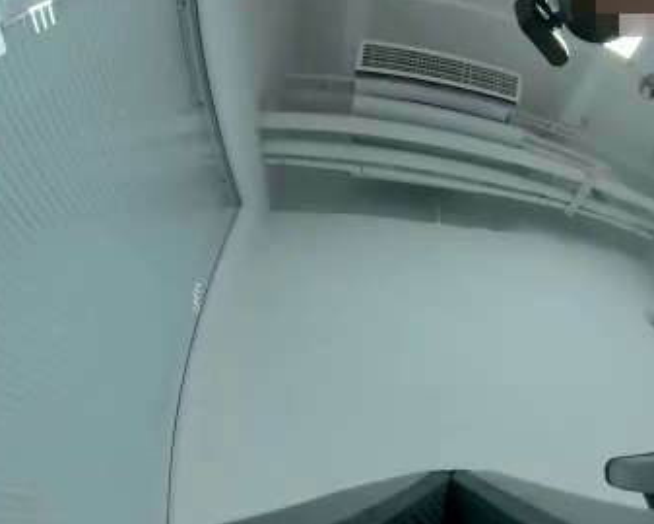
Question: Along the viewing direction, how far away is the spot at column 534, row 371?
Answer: Approx. 1.17 m.

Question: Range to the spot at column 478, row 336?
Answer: Approx. 1.34 m.

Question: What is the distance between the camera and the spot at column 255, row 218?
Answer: Approx. 1.81 m.

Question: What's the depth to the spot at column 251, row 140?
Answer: Approx. 1.66 m.

